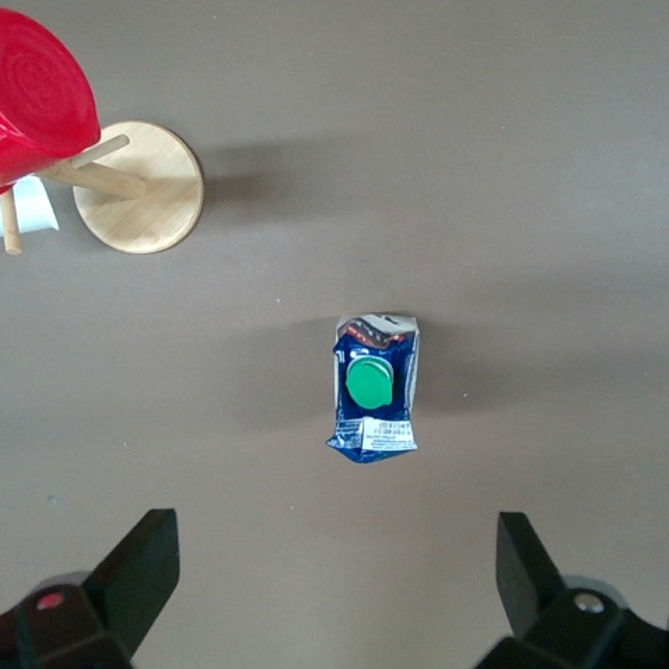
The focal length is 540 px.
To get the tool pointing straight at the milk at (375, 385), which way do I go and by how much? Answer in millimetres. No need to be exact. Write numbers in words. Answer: thirteen millimetres to the right, fifteen millimetres up
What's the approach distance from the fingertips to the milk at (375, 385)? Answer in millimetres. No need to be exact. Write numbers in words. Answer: one hundred ninety-one millimetres
